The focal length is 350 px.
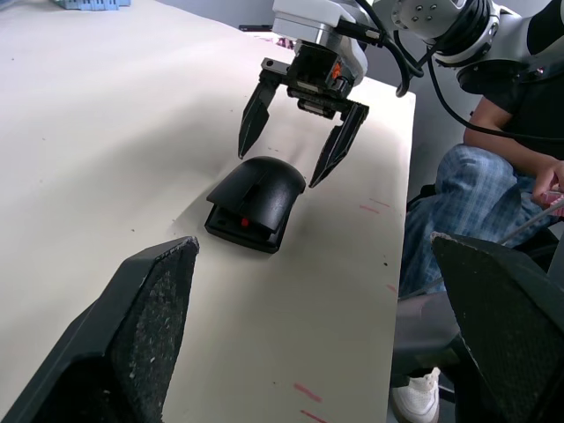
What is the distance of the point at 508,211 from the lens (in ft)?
2.766

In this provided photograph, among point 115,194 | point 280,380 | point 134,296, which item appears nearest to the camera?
point 134,296

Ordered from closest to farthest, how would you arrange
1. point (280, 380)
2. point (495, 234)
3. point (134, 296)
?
1. point (134, 296)
2. point (280, 380)
3. point (495, 234)

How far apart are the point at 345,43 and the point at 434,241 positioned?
0.207 meters

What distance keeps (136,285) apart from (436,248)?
8.2 centimetres

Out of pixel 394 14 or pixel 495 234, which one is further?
pixel 495 234

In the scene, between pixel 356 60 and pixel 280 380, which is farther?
pixel 356 60

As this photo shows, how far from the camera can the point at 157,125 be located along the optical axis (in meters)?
0.357

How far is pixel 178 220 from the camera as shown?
0.849 feet

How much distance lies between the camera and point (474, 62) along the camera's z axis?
330 millimetres

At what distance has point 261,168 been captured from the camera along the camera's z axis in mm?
284

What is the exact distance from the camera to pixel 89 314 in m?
0.061

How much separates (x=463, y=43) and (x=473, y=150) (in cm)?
64.3

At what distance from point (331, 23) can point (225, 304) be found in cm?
19.3

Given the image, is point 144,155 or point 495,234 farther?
point 495,234

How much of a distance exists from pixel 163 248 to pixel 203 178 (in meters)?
0.228

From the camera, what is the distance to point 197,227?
10.16 inches

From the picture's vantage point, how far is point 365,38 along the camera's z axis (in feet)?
0.778

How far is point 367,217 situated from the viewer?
319mm

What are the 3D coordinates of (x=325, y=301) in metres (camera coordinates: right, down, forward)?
(0.029, 0.060, 0.233)

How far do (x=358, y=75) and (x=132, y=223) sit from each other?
0.227 m

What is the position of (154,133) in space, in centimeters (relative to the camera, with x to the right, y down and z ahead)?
(-12.7, -7.9, 34.3)

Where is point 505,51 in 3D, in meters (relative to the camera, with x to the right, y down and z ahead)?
(0.205, -0.149, 0.315)
